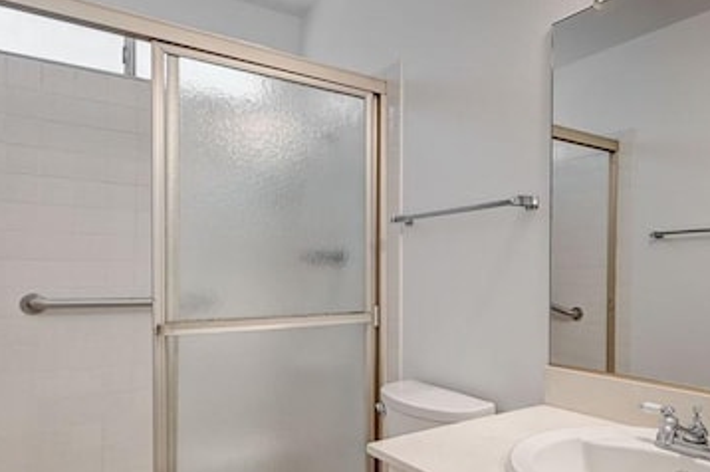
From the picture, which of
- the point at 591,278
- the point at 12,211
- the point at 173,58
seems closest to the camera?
the point at 591,278

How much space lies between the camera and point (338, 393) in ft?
6.68

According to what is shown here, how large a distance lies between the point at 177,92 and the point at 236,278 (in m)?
0.60

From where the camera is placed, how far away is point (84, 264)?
2.50 metres

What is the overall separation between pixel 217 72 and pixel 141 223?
3.27ft

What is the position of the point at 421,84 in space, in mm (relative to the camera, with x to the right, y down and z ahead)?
(257, -541, 2007)

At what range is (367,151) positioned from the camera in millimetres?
2150

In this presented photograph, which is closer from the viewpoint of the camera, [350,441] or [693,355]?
[693,355]

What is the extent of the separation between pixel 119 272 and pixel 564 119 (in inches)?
78.7

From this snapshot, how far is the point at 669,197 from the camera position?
1.16 m

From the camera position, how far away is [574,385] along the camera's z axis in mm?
1295

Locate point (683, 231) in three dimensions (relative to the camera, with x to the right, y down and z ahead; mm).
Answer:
(732, -11, 1123)

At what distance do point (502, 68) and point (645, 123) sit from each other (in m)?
0.53

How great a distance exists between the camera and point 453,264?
1.81 meters

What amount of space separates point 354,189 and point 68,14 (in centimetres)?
98

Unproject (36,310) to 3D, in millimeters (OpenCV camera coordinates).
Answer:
(-1243, 312, 2384)

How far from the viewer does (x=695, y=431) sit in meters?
0.89

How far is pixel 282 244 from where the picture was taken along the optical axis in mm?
1956

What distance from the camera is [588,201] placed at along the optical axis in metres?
1.32

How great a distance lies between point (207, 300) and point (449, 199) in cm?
85

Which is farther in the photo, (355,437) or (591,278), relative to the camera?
(355,437)

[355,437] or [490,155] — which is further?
[355,437]

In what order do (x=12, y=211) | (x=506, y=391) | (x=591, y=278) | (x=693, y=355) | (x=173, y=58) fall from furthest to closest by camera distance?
1. (x=12, y=211)
2. (x=173, y=58)
3. (x=506, y=391)
4. (x=591, y=278)
5. (x=693, y=355)
